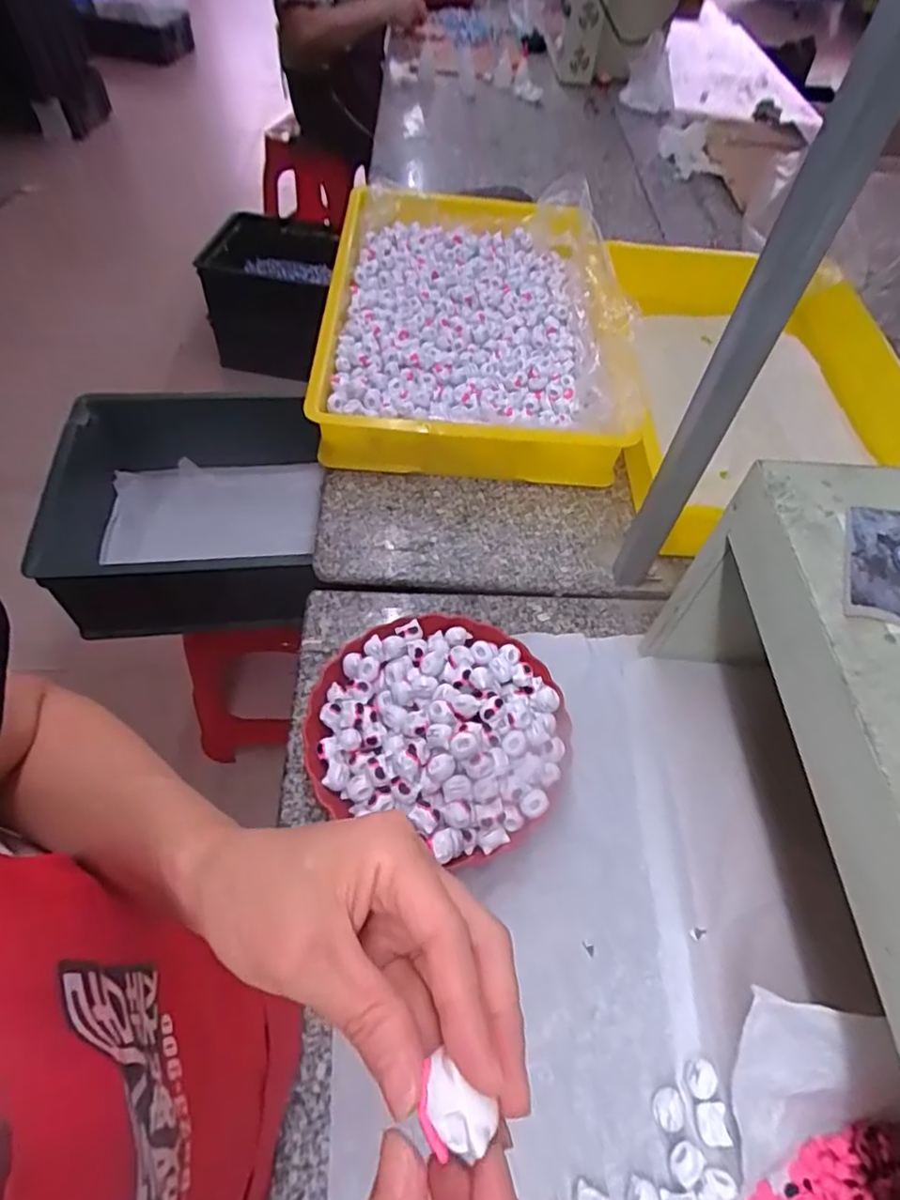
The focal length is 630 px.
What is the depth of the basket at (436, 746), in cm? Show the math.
Endpoints: (302, 739), (569, 739)
Physical span: about 25.7 cm
Apparent span = 569 - 302 = 267 px
Distance = focal length * physical span / apparent span = 630 * 25.7 / 267 = 60.6 cm
